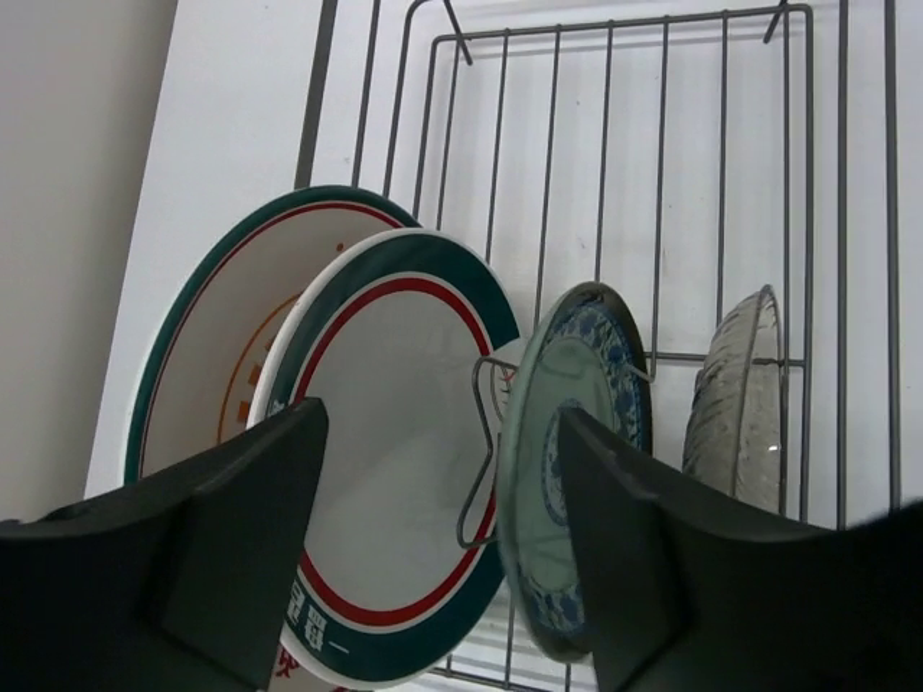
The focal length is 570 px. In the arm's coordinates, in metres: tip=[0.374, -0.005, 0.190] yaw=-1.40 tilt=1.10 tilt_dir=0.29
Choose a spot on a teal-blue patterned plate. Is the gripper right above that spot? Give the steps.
Teal-blue patterned plate: at (531, 462)
Where the gripper would land: (522, 444)
Error right in the image ≈ 0.016 m
Error up in the image ≈ -0.011 m
Image right, in the arm's axes = (cos(yaw), sin(yaw)) = (cos(-1.40), sin(-1.40)) = (0.170, -0.985)
Image up, in the arm's axes = (-sin(yaw), cos(yaw)) = (0.985, 0.170)
Move = error right × image right + error up × image up = 0.016 × (0.170, -0.985) + (-0.011) × (0.985, 0.170) = (-0.008, -0.018) m
New position = tip + move = (0.374, -0.005) + (-0.008, -0.018) = (0.366, -0.023) m
Length of the move = √((-0.008)² + (-0.018)²) = 0.01970 m
Lined up (within 0.02 m)? 0.01970 < 0.02, so yes
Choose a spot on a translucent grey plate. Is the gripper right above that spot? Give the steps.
Translucent grey plate: at (736, 397)
Where the gripper would land: (522, 444)
Error right in the image ≈ 0.084 m
Error up in the image ≈ 0.008 m
Image right, in the arm's axes = (cos(yaw), sin(yaw)) = (cos(-1.40), sin(-1.40)) = (0.170, -0.985)
Image up, in the arm's axes = (-sin(yaw), cos(yaw)) = (0.985, 0.170)
Move = error right × image right + error up × image up = 0.084 × (0.170, -0.985) + 0.008 × (0.985, 0.170) = (0.022, -0.081) m
New position = tip + move = (0.374, -0.005) + (0.022, -0.081) = (0.396, -0.086) m
Length of the move = √(0.022² + (-0.081)²) = 0.084 m
Lined up (within 0.02 m)? 0.084 ≥ 0.02, so no
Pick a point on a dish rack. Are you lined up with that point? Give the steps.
Dish rack: at (664, 144)
Where the gripper would land: (522, 444)
Error right in the image ≈ 0.085 m
Error up in the image ≈ 0.170 m
Image right, in the arm's axes = (cos(yaw), sin(yaw)) = (cos(-1.40), sin(-1.40)) = (0.170, -0.985)
Image up, in the arm's axes = (-sin(yaw), cos(yaw)) = (0.985, 0.170)
Move = error right × image right + error up × image up = 0.085 × (0.170, -0.985) + 0.170 × (0.985, 0.170) = (0.182, -0.055) m
New position = tip + move = (0.374, -0.005) + (0.182, -0.055) = (0.556, -0.060) m
Length of the move = √(0.182² + (-0.055)²) = 0.190 m
Lined up (within 0.02 m)? 0.190 ≥ 0.02, so no
